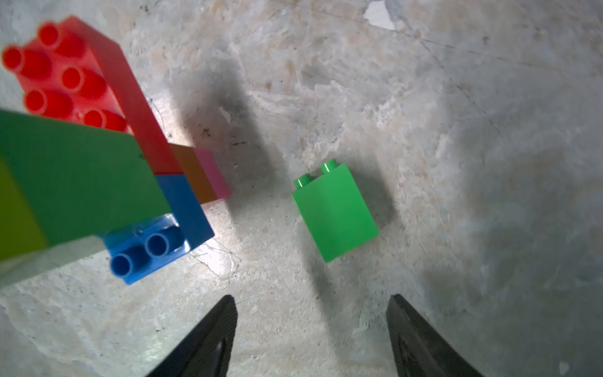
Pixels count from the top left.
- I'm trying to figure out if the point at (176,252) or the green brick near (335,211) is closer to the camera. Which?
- the point at (176,252)
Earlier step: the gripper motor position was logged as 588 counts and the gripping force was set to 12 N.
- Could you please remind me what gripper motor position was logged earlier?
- The gripper motor position was logged as 588 counts.
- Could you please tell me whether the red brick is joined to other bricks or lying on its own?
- The red brick is joined to other bricks.
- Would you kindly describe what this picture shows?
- Colourful toy building bricks are seen from above on a worn grey surface, some stacked together at the left and one lying separately near the middle, with two dark gripper fingertips at the bottom edge.
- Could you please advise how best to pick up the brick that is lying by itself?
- Grip it gently by opposite sides.
